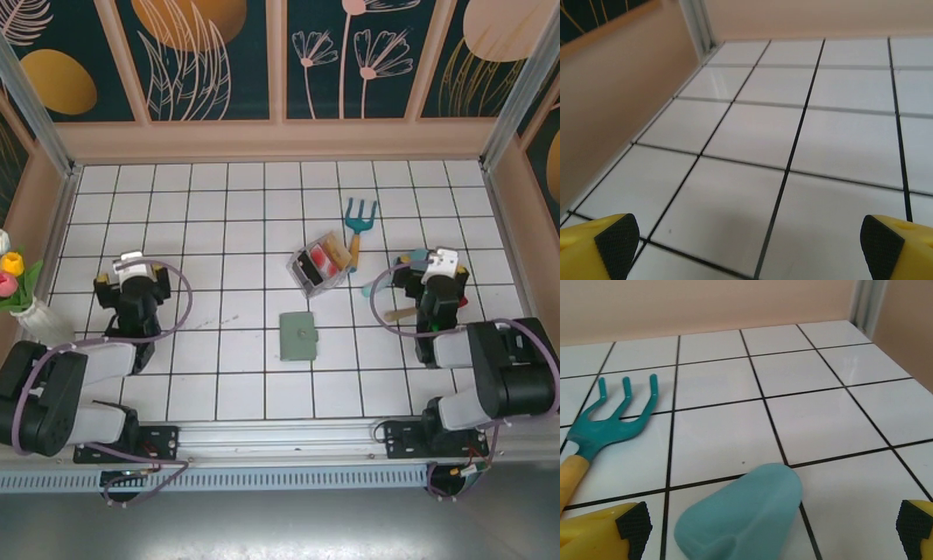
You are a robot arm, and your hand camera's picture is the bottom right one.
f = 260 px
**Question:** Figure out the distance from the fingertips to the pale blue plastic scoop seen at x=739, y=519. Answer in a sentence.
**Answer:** The gap from the gripper tips to the pale blue plastic scoop seen at x=739, y=519 is around 8.9 cm.

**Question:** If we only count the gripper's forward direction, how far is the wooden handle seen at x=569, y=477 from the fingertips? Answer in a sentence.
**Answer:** Depth-wise, along the approach, the wooden handle seen at x=569, y=477 lies in front of the fingers by 8.8 cm.

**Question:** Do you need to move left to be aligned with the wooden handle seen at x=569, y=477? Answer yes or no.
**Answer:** Yes.

